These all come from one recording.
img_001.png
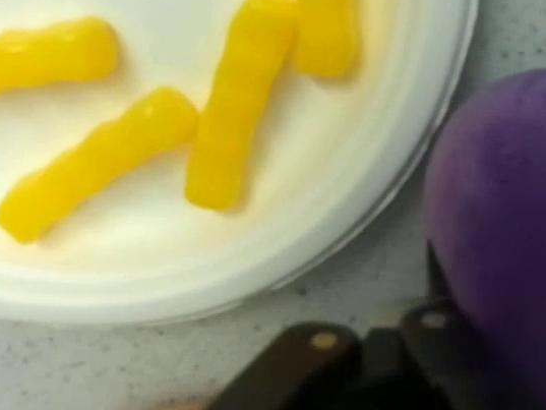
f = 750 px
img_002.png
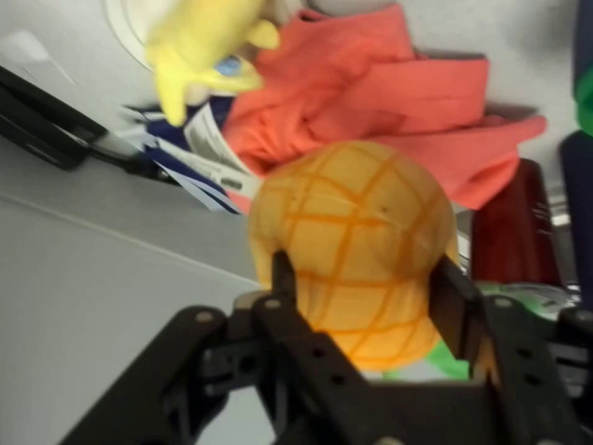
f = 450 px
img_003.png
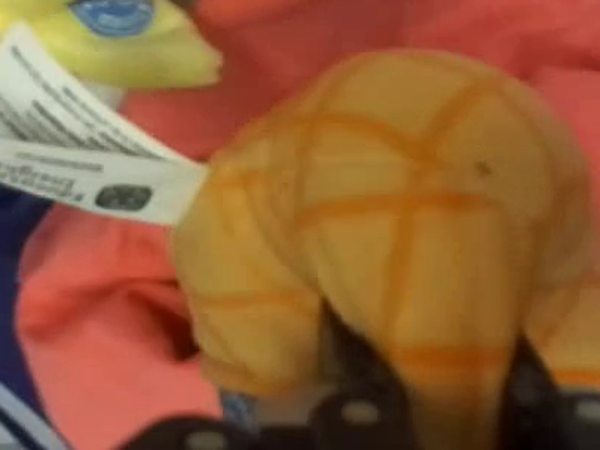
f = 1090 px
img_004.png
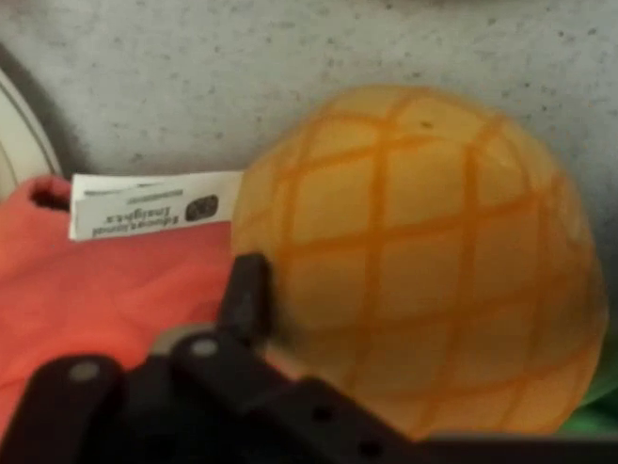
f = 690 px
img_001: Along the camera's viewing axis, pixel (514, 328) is 135 millimetres out.
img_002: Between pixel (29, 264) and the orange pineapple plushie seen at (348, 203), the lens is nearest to the orange pineapple plushie seen at (348, 203).
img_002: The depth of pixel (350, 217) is 157 millimetres.
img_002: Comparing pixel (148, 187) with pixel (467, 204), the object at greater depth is pixel (148, 187).
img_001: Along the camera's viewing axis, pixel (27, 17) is 170 millimetres out.
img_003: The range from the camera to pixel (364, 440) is 123 millimetres.
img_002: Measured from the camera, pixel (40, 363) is 458 millimetres away.
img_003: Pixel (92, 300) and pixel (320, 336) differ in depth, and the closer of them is pixel (320, 336).
